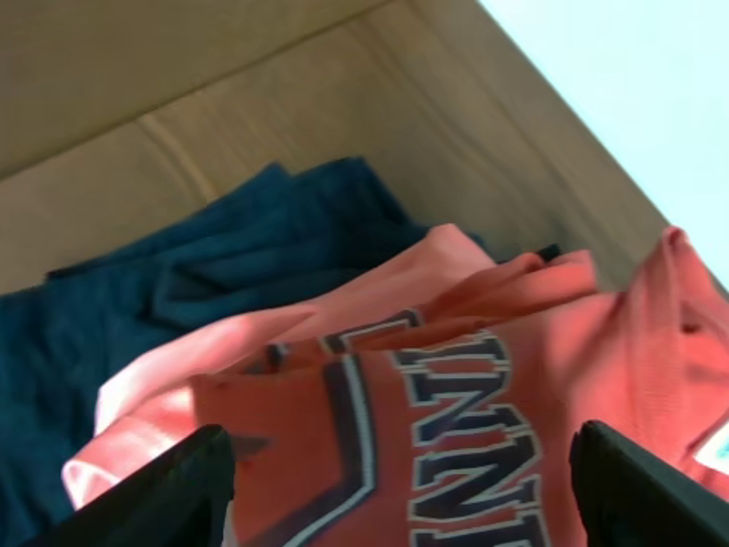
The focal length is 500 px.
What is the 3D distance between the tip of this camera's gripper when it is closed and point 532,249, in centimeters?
35.4

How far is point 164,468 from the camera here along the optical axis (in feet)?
0.247

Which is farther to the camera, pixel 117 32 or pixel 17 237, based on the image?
pixel 117 32

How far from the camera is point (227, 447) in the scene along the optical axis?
9.7cm

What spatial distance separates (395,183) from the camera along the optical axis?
15.50 inches

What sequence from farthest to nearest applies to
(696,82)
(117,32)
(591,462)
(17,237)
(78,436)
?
(696,82), (117,32), (17,237), (78,436), (591,462)

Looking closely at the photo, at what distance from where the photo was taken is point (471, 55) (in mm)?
471

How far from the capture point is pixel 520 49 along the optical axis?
0.494 meters

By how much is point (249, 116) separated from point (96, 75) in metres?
0.099

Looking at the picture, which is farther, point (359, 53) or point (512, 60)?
point (512, 60)

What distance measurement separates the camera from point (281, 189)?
1.137 ft

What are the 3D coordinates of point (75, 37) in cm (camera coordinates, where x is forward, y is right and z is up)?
(34.0, -19.0, 15.6)

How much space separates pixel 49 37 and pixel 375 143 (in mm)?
228

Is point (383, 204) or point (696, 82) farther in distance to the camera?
point (696, 82)

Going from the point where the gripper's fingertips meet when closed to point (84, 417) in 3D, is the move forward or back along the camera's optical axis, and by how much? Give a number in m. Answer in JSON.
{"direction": "forward", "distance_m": 0.169}

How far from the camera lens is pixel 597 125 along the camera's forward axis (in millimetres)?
478

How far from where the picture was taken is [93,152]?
0.327 meters

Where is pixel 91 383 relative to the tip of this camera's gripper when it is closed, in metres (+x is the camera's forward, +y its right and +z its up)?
(0.175, -0.149, -0.024)

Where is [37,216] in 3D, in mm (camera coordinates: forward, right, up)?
(305, -192, 34)

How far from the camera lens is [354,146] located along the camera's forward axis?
393 mm

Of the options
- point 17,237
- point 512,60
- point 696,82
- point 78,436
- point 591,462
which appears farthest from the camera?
point 512,60

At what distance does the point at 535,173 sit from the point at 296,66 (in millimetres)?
230

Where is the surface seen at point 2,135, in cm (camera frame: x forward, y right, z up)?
(31.0, -21.5, 8.2)

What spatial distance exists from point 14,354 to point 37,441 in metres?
0.047

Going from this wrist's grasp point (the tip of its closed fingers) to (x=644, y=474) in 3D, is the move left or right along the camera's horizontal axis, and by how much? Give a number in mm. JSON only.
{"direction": "right", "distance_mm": 33}

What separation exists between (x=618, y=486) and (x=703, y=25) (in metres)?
0.436

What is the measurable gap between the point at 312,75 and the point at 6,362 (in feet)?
0.934
